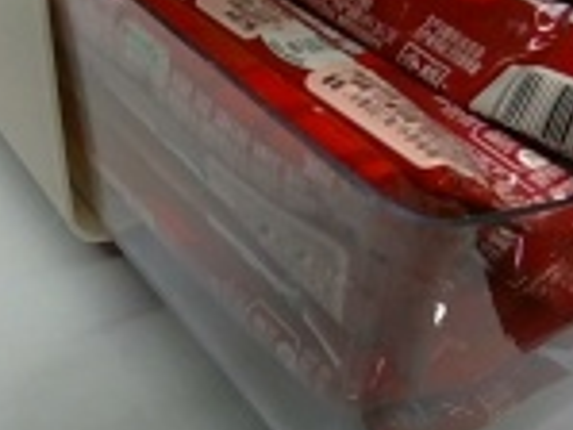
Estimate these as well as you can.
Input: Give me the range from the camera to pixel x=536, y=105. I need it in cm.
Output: 11.9
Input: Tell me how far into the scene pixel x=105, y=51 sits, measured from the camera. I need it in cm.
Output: 12.3
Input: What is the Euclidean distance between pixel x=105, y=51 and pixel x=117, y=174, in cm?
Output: 2.5
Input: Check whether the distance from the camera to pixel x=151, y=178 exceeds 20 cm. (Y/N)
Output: N
